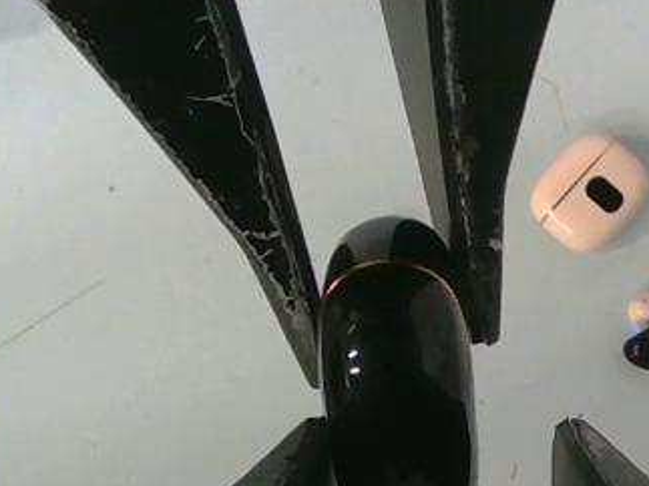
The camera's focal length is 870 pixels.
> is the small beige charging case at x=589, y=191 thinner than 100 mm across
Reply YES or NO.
YES.
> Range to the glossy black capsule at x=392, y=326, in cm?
13 cm.
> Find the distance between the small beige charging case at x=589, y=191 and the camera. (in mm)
401 mm.
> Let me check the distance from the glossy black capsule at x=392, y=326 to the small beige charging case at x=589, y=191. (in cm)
29 cm.
